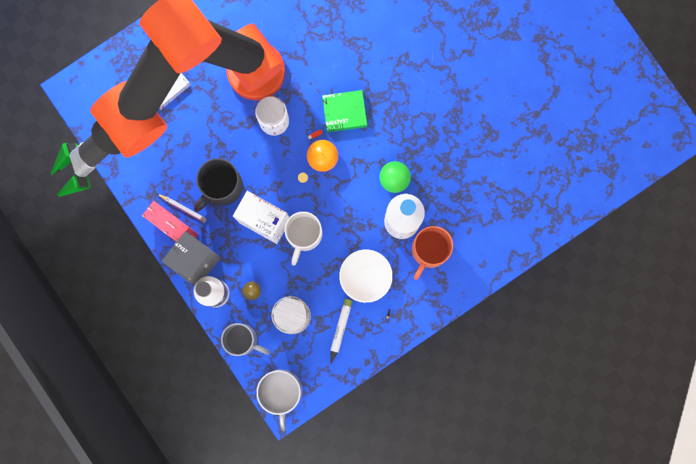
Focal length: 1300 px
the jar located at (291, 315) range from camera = 262 cm.
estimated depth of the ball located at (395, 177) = 273 cm.
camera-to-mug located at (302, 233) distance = 278 cm.
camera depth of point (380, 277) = 277 cm.
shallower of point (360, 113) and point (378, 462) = Point (360, 113).
